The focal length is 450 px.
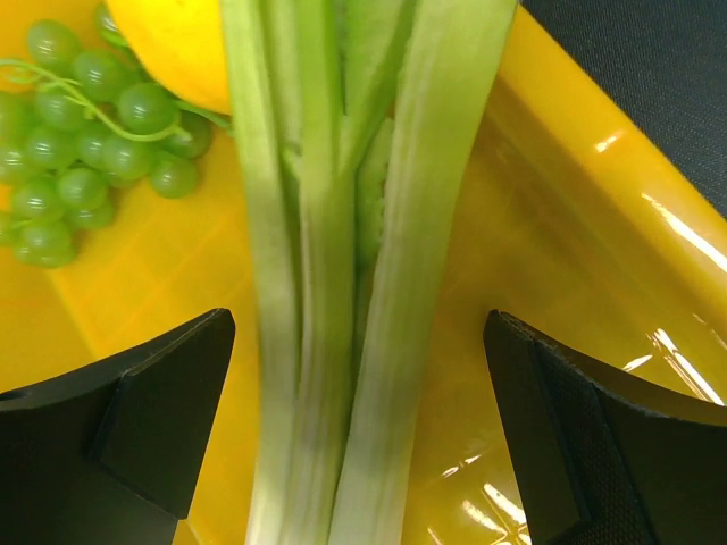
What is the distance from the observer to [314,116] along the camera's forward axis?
0.332 ft

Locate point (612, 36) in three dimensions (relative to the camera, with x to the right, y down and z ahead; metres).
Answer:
(0.077, -0.073, 0.137)

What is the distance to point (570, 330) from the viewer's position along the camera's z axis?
143 millimetres

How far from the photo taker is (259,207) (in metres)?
0.11

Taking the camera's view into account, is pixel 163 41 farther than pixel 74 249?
No

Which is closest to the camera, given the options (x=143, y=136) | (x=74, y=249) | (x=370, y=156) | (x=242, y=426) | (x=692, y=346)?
(x=370, y=156)

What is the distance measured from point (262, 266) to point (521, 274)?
0.277 ft

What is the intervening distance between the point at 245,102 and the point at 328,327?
0.06 metres

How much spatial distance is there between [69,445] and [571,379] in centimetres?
9.1

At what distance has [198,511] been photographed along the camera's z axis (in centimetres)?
20.7

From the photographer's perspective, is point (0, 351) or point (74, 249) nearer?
point (0, 351)

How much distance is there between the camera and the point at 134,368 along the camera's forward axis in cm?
9.0

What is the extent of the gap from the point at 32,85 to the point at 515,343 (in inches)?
7.47

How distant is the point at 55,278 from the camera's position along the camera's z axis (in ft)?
0.76

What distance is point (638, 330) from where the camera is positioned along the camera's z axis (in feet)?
0.44

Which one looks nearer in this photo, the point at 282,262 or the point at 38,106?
the point at 282,262

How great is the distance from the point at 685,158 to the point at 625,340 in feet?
0.19

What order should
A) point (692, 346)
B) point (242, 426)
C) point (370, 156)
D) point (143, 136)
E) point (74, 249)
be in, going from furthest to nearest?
point (74, 249), point (242, 426), point (143, 136), point (692, 346), point (370, 156)

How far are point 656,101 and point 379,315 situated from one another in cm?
10.8

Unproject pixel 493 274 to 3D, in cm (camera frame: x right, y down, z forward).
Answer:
(4.4, 0.1, 15.1)

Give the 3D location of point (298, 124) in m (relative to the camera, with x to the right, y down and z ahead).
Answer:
(-0.016, -0.035, 0.104)

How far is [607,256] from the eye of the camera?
0.14 m

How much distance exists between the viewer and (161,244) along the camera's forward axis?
0.21 meters
